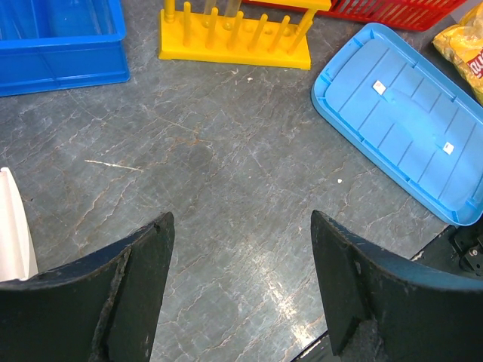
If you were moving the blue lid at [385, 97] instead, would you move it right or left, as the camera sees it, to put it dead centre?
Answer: left
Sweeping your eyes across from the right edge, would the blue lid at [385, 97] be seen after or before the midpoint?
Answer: before
